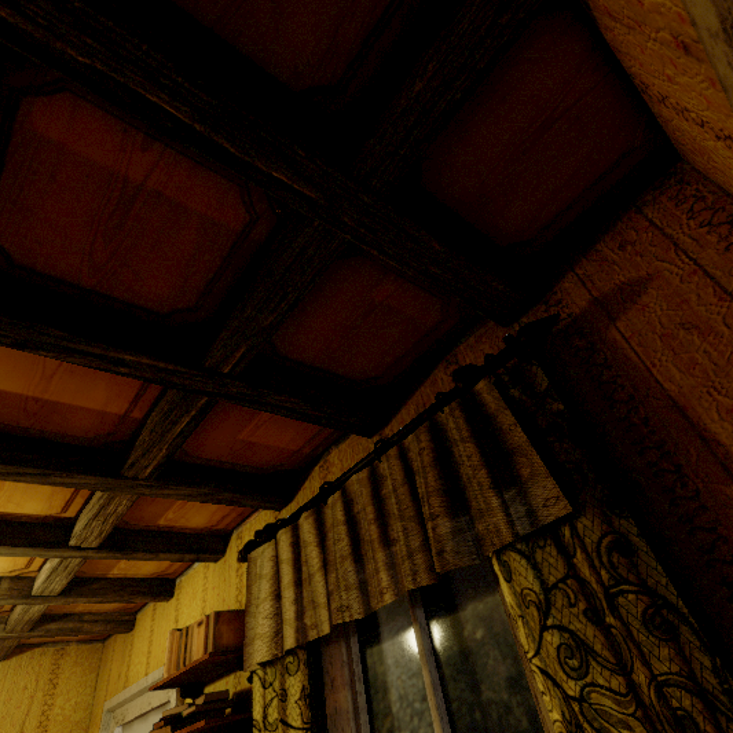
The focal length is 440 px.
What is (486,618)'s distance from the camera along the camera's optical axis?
58.5 inches

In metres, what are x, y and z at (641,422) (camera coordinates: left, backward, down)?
(-0.77, -1.21, 0.16)

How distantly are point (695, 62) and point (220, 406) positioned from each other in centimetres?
186

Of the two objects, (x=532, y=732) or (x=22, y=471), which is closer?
(x=532, y=732)

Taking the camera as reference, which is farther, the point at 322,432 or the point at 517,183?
the point at 322,432

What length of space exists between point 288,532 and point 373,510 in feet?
1.94

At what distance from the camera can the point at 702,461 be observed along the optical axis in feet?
3.55

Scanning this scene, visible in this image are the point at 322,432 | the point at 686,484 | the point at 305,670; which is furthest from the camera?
the point at 322,432

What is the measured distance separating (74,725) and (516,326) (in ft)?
16.5

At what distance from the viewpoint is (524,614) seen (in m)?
1.16

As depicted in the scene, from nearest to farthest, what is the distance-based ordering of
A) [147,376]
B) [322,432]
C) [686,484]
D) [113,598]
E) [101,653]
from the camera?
[686,484]
[147,376]
[322,432]
[113,598]
[101,653]

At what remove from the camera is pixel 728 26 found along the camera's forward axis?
0.46 m

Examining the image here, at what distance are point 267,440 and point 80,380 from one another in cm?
86

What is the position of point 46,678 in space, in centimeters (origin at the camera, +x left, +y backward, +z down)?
(278, -405, 271)

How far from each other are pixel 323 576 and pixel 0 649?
143 inches

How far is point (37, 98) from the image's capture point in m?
0.97

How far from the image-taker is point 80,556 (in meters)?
2.58

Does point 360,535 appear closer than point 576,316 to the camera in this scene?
No

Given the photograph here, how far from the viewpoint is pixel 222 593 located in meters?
2.85

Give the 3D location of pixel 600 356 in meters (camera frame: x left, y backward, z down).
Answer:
(-0.73, -1.36, -0.03)

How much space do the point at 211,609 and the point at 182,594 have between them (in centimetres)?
56

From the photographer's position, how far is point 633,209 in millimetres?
1401

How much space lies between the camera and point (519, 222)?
145 cm
